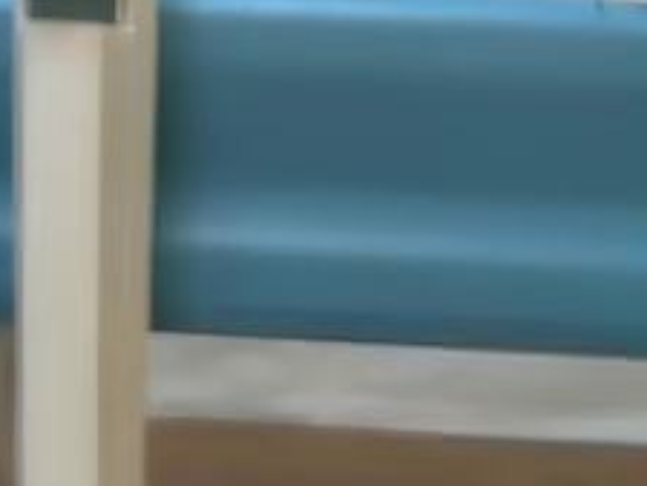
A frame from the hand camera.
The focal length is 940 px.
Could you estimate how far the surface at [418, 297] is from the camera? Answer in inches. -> Around 7.7 inches.
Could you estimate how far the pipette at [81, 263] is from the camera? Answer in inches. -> Around 6.7 inches.
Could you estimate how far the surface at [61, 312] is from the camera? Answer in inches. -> Around 6.7 inches.
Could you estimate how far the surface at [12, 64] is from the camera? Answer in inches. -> Around 7.3 inches.
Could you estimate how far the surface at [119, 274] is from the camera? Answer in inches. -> Around 6.9 inches.
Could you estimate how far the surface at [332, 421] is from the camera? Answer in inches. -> Around 21.1 inches.
